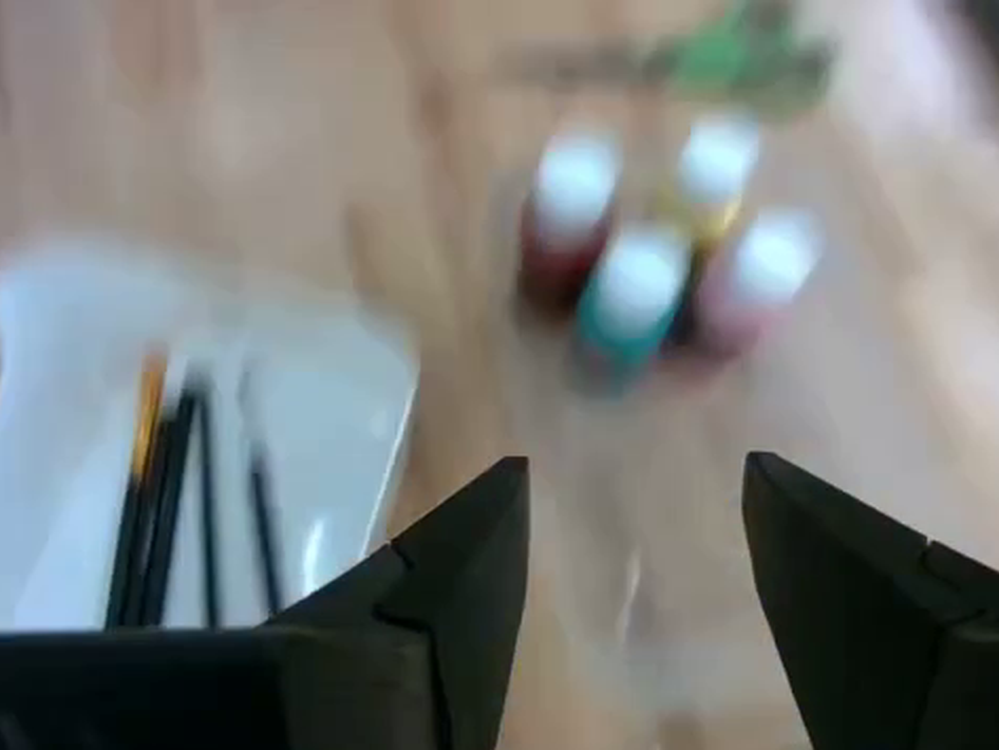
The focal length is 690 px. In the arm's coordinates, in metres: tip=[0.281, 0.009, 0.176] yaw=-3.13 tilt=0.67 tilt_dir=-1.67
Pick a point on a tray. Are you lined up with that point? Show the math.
Tray: at (347, 413)
Where the gripper would land, going straight down: (568, 556)
Error right in the image ≈ -0.099 m
Error up in the image ≈ 0.059 m
Image right, in the arm's axes = (cos(yaw), sin(yaw)) = (cos(-3.13), sin(-3.13)) = (-1.000, -0.012)
Image up, in the arm's axes = (-sin(yaw), cos(yaw)) = (0.012, -1.000)
Move = error right × image right + error up × image up = -0.099 × (-1.000, -0.012) + 0.059 × (0.012, -1.000) = (0.100, -0.058) m
Goal = tip + move = (0.281, 0.009) + (0.100, -0.058) = (0.381, -0.049) m
Length of the move = √(0.100² + (-0.058)²) = 0.116 m
Lined up (within 0.02 m)? 0.116 ≥ 0.02, so no
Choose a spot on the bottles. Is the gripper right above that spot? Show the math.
Bottles: at (651, 241)
Where the gripper would land, going straight down: (568, 556)
Error right in the image ≈ 0.020 m
Error up in the image ≈ 0.100 m
Image right, in the arm's axes = (cos(yaw), sin(yaw)) = (cos(-3.13), sin(-3.13)) = (-1.000, -0.012)
Image up, in the arm's axes = (-sin(yaw), cos(yaw)) = (0.012, -1.000)
Move = error right × image right + error up × image up = 0.020 × (-1.000, -0.012) + 0.100 × (0.012, -1.000) = (-0.019, -0.100) m
Goal = tip + move = (0.281, 0.009) + (-0.019, -0.100) = (0.262, -0.091) m
Length of the move = √((-0.019)² + (-0.100)²) = 0.102 m
Lined up (within 0.02 m)? 0.102 ≥ 0.02, so no
